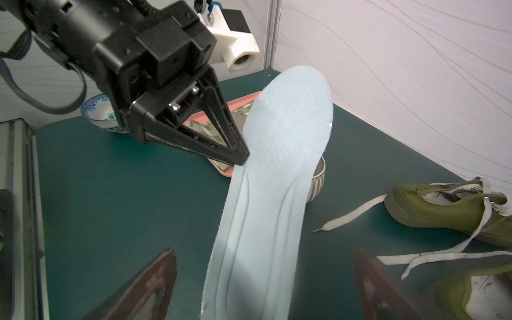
Q: Does the end effector need a leftward or rightward shift to align with the insole seen at (288, 123)?
A: Right.
Q: Say the depth of the insole seen at (288, 123). Report lengths in cm.
A: 14.7 centimetres.
